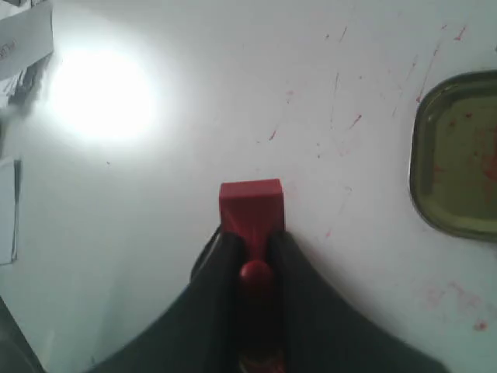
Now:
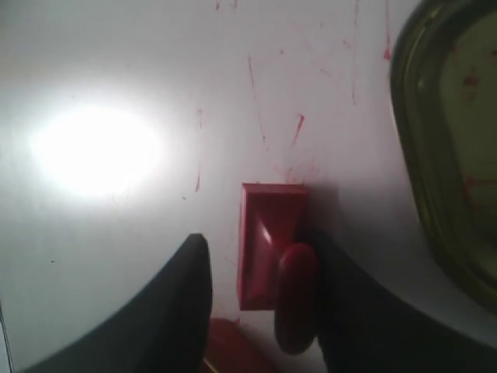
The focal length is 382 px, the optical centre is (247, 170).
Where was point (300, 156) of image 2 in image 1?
[351, 137]
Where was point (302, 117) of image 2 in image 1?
[360, 116]
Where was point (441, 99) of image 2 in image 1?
[436, 128]
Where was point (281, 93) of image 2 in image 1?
[351, 99]
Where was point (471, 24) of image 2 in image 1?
[462, 99]
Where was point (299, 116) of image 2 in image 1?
[358, 115]
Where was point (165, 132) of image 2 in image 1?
[258, 98]
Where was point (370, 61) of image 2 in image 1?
[408, 100]
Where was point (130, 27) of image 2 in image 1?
[254, 22]
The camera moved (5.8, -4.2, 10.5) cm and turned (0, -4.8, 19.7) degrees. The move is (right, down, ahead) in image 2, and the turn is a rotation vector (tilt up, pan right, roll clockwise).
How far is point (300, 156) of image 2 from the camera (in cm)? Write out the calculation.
Match in image 1: (351, 137)
Lens distortion: small
Corrected for the turn = (351, 137) rotated by (0, 4.8, -19.7) degrees = (368, 97)
Shift in x = 368 - 300 = 68 px
Pixels from centre = 368 - 247 = 121 px
Depth = (focal length * move right - pixels from centre * move ahead) / shift = (382 * 5.8 - 121 * 10.5) / 68 = (2215.6 - 1270.5) / 68 = 945.1 / 68 = 13.9 cm
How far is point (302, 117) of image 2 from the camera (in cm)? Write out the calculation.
Match in image 1: (360, 116)
Lens distortion: small
Corrected for the turn = (360, 116) rotated by (0, 4.8, -19.7) degrees = (369, 73)
Shift in x = 369 - 302 = 67 px
Pixels from centre = 369 - 247 = 122 px
Depth = (focal length * move right - pixels from centre * move ahead) / shift = (382 * 5.8 - 122 * 10.5) / 67 = (2215.6 - 1281) / 67 = 934.6 / 67 = 13.9 cm
